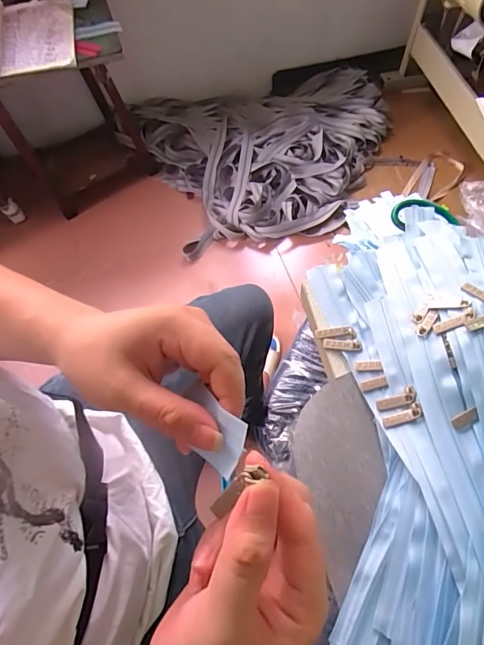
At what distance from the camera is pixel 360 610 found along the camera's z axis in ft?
1.036

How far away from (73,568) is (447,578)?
0.928ft

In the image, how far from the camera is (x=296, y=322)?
1144 mm

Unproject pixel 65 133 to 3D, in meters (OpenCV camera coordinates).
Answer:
(-0.563, -0.640, 1.397)

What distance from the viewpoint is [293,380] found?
104.6 centimetres

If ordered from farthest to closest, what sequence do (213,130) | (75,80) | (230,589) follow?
1. (213,130)
2. (75,80)
3. (230,589)

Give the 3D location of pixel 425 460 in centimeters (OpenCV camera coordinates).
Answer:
(15.3, 11.0, 32.1)

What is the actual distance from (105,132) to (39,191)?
0.929 feet

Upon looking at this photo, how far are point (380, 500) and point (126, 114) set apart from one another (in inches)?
52.09

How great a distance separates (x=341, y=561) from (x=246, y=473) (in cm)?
19.9

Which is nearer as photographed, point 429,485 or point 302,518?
point 302,518

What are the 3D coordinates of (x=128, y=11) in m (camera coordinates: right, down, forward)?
(-0.393, -1.137, 1.446)

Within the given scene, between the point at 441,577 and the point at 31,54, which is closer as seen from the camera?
the point at 441,577

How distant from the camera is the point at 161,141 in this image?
134.8cm

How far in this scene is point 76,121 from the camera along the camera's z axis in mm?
1369

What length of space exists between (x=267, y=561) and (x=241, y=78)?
1.752 metres

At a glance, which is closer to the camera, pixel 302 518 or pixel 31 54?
pixel 302 518

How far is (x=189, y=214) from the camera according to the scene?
1.337 m

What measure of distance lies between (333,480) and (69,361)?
24.8 cm

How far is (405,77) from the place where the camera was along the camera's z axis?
1.400m

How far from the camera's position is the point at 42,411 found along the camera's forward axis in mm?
380

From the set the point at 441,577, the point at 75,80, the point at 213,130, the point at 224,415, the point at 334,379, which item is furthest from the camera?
the point at 213,130

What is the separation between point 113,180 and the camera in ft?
4.563
